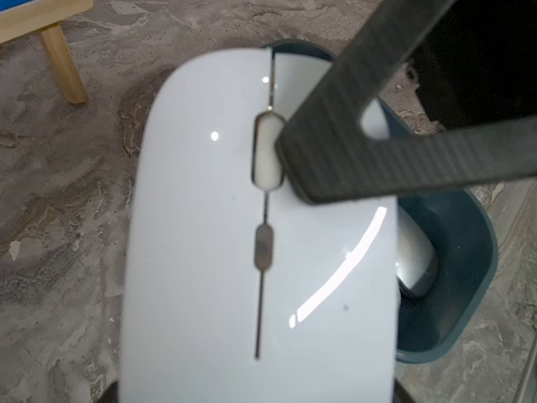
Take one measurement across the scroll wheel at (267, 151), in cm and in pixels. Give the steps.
Actual span ~ 1.5 cm
Edge pixels: (267, 191), (269, 111)
Span in pixels = sqrt((269 - 267)**2 + (191 - 111)**2) = 80 px
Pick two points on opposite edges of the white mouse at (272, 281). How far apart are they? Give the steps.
Actual span ~ 5.0 cm
Edge pixels: (125, 274), (396, 287)
Span in pixels = sqrt((396 - 125)**2 + (287 - 274)**2) = 271 px
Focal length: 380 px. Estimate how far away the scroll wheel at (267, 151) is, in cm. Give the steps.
Depth = focal length * actual span / span in pixels = 380 * 1.5 / 80 = 7.1 cm
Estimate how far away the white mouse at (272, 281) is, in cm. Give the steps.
Depth = focal length * actual span / span in pixels = 380 * 5.0 / 271 = 7.0 cm
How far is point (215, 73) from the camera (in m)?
0.079
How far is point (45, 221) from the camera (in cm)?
26.6
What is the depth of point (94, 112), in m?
0.318
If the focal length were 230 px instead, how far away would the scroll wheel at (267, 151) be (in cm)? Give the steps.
Depth = focal length * actual span / span in pixels = 230 * 1.5 / 80 = 4.3 cm
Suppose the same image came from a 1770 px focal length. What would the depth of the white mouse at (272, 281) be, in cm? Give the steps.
Depth = focal length * actual span / span in pixels = 1770 * 5.0 / 271 = 32.7 cm
